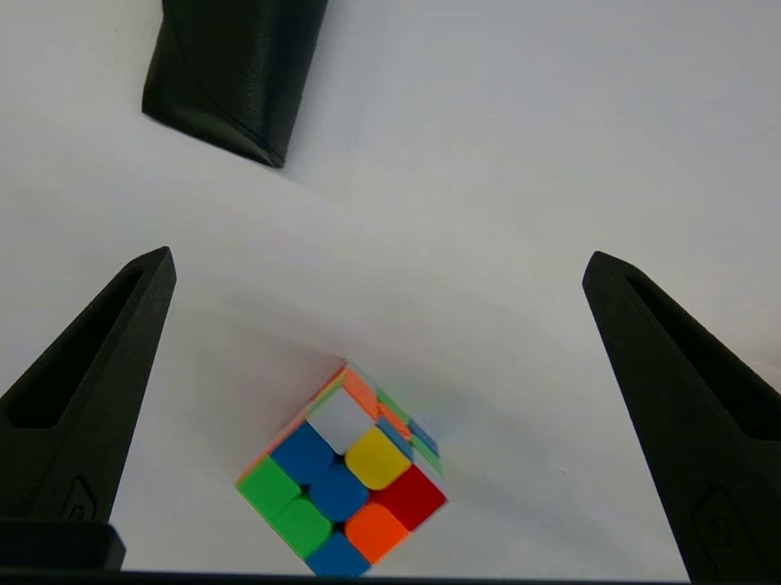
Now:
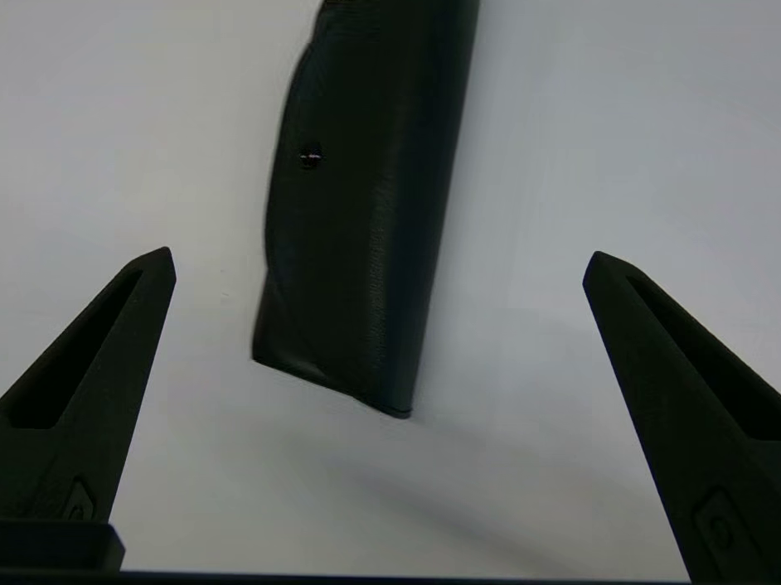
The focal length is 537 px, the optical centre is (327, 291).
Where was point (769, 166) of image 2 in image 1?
[557, 27]
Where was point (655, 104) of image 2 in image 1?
out of view
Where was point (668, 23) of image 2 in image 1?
out of view
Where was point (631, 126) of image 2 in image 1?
out of view
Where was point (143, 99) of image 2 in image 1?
out of view
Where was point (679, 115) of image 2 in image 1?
out of view
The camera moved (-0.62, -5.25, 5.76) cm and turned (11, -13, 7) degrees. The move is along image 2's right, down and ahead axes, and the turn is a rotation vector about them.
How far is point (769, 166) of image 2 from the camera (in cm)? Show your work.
In image 1: (557, 27)
Lens distortion: small
Without the rotation = (557, 27) rotated by (-11, 13, -7) degrees = (661, 88)
Disparity in x = 661 - 769 = -108 px
Pixels from centre = 661 - 327 = 334 px
Depth = (focal length · move right - pixels from centre · move ahead) / disparity = (537 · (-0.62) - 334 · 5.76) / (-108) = (-332.94 - 1923.84) / (-108) = -2256.78 / (-108) = 20.9 cm
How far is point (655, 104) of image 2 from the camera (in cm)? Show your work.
In image 1: out of view, so can't triangulate
Depth by eye ≈ 22.4 cm
